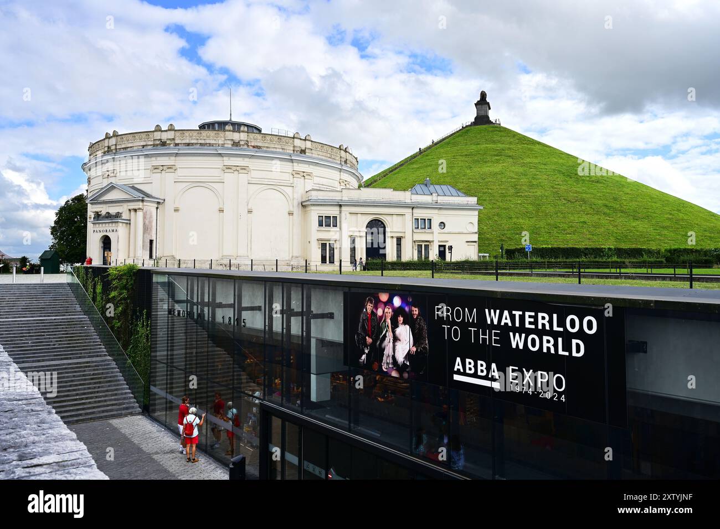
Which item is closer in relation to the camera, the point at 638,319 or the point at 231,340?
the point at 638,319

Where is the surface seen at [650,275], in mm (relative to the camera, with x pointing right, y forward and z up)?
(13526, 22156, -503)

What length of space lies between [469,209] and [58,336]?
143ft

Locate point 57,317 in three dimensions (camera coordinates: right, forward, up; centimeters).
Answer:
(-1922, 3022, -339)

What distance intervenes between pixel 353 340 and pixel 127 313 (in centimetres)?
2120

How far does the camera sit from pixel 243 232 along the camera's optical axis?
51062 millimetres

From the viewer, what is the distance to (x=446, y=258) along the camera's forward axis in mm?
55969

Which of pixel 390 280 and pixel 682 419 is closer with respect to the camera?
pixel 682 419

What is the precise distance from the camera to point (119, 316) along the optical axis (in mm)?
28969

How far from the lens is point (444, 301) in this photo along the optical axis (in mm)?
9508

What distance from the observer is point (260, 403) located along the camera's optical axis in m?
14.1

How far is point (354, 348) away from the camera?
11.5 meters

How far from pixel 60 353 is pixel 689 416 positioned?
29217 mm

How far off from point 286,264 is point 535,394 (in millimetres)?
45518

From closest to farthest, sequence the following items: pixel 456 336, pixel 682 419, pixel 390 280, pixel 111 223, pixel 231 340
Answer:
1. pixel 682 419
2. pixel 456 336
3. pixel 390 280
4. pixel 231 340
5. pixel 111 223

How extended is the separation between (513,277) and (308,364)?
1456 cm

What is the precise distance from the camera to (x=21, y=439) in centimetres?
853

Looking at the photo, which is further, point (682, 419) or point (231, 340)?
point (231, 340)

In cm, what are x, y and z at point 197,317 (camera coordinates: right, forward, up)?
(-659, 1930, -217)

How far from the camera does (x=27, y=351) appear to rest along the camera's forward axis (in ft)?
84.3

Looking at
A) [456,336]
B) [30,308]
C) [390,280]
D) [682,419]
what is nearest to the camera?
[682,419]

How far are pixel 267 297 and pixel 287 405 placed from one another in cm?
353
